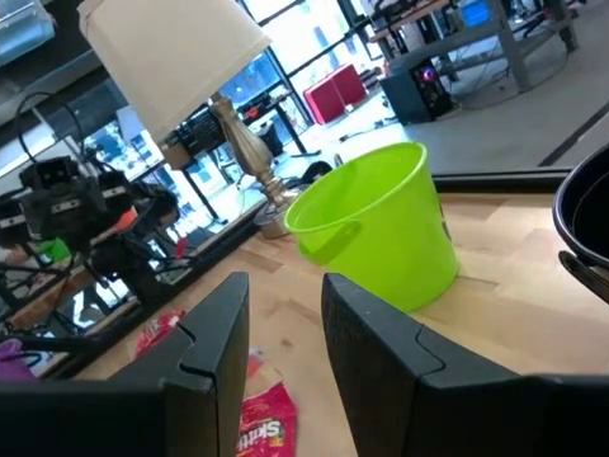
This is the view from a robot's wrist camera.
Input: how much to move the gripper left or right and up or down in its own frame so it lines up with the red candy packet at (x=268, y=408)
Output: Left by 0.1 cm, then down by 21.6 cm.
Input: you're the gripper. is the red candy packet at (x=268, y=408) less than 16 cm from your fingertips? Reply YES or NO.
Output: NO.
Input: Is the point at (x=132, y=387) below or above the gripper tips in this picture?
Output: Below.
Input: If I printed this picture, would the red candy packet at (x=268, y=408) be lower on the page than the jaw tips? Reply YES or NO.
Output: YES.
